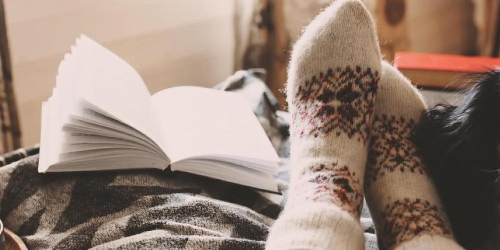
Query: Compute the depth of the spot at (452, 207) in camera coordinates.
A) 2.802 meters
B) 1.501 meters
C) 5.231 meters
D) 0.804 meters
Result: D
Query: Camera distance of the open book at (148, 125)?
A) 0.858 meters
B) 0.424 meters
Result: A
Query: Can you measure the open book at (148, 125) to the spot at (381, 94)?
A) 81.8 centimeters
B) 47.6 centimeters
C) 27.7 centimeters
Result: C
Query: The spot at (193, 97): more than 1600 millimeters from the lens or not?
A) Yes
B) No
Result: B
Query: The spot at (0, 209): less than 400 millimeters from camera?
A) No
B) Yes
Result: A
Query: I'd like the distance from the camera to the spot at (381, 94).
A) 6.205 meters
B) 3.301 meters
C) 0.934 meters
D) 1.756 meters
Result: C
